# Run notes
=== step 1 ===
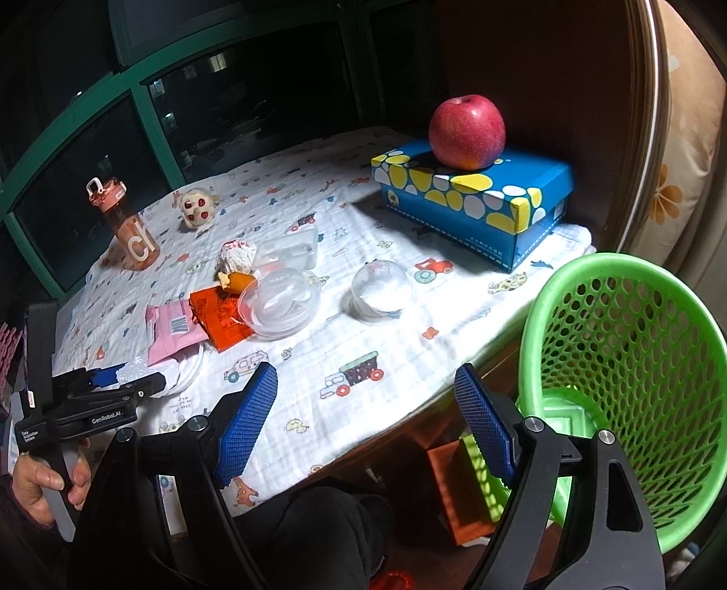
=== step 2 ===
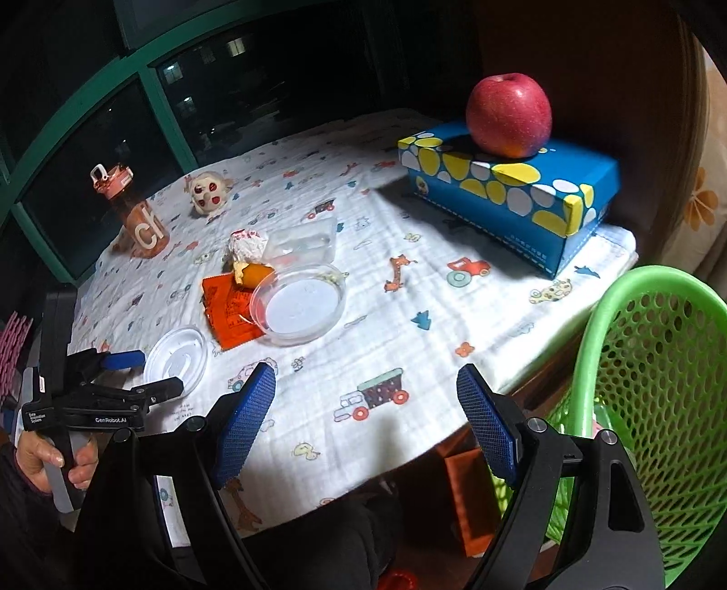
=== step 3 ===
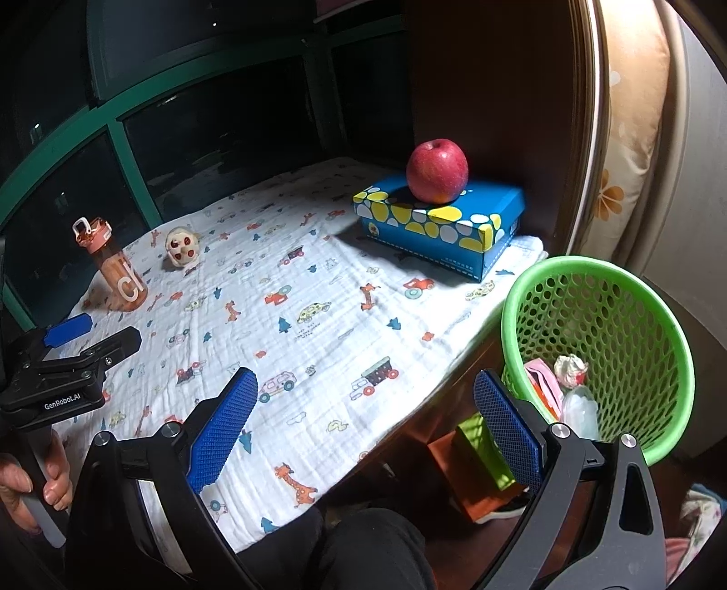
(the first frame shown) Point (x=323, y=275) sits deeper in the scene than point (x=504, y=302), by 0.093 meters.
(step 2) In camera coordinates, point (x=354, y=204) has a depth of 0.374 meters.
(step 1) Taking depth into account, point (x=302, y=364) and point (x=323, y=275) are 0.120 meters apart.
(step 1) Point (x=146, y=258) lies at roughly 0.455 meters from the camera.
